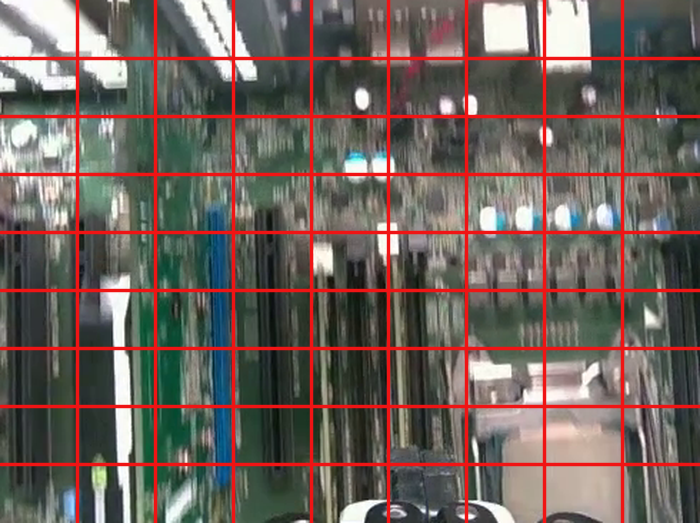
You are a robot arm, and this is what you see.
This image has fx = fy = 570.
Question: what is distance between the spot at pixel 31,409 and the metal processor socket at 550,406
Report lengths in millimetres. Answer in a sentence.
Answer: The distance of the spot at pixel 31,409 from the metal processor socket at 550,406 is about 173 millimetres.

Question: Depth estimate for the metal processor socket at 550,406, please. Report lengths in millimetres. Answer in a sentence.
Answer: In this image, the depth of the metal processor socket at 550,406 is roughly 189 millimetres.

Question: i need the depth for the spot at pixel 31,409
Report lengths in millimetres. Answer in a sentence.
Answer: From the look of it, the spot at pixel 31,409 is 192 millimetres from the camera.

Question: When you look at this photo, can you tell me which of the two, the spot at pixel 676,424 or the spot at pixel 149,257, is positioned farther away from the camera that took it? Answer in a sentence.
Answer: Between the spot at pixel 149,257 and the spot at pixel 676,424, the one that lies farther from the camera is the spot at pixel 676,424.

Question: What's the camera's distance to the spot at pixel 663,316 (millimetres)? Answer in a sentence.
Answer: Relative to the camera, the spot at pixel 663,316 sits at a depth of 197 millimetres.

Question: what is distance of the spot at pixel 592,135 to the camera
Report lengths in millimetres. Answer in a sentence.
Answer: The camera's distance to the spot at pixel 592,135 comes out to 200 millimetres.

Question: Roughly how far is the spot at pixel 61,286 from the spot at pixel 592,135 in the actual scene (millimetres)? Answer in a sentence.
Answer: From the spot at pixel 61,286 to the spot at pixel 592,135 it is 194 millimetres.

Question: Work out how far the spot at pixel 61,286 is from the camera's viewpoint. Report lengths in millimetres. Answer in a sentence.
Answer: Relative to the camera, the spot at pixel 61,286 sits at a depth of 198 millimetres.

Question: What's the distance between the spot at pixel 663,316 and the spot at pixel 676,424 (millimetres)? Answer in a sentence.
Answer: The spot at pixel 663,316 and the spot at pixel 676,424 sit about 39 millimetres from each other.

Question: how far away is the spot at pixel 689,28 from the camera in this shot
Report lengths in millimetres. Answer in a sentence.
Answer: Measured from the camera, the spot at pixel 689,28 is 180 millimetres away.

